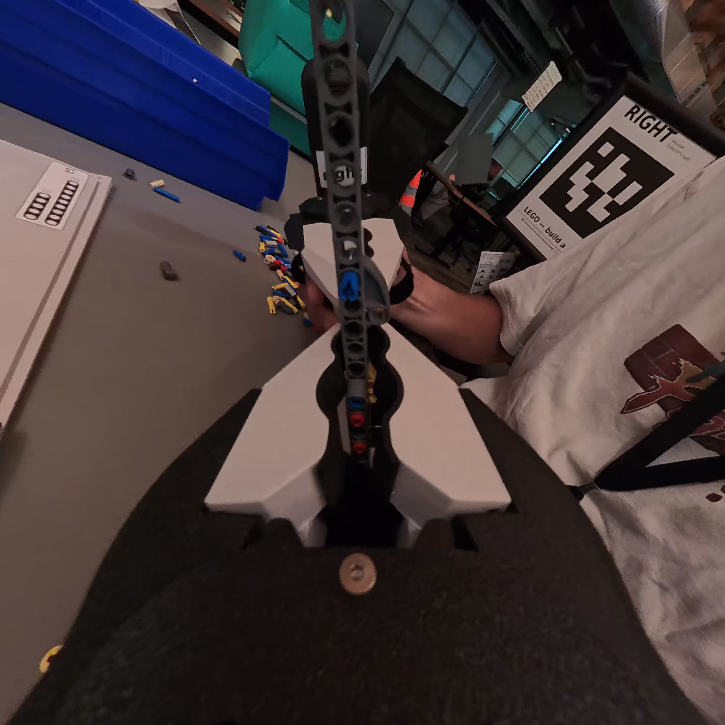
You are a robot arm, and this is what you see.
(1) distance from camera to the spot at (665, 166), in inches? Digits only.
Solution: 21.1
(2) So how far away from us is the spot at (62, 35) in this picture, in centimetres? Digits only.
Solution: 25.9
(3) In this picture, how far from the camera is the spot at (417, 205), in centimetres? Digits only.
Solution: 419.6
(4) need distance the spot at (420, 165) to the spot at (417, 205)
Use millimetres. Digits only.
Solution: 3498
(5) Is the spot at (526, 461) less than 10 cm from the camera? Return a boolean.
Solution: true
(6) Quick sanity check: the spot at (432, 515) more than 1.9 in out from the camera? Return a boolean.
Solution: true
